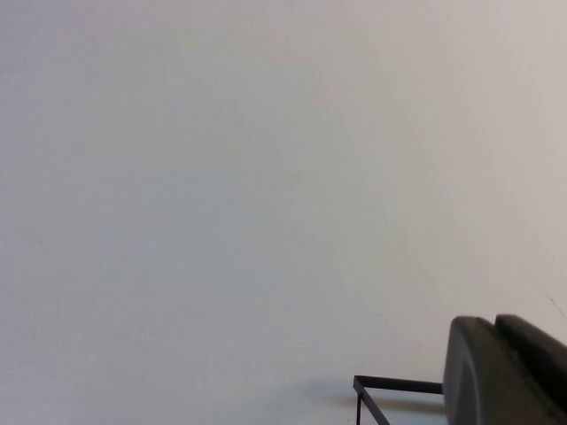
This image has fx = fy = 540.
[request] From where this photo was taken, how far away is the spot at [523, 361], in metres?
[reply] About 0.094 metres.
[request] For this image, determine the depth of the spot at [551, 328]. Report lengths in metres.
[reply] About 0.602 metres.
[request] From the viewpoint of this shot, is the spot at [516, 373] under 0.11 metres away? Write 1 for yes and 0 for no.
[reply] 1
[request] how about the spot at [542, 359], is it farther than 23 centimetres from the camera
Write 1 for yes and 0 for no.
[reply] 0
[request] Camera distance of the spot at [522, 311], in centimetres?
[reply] About 59.9 centimetres.
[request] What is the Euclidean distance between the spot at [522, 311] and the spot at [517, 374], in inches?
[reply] About 22.2 inches.
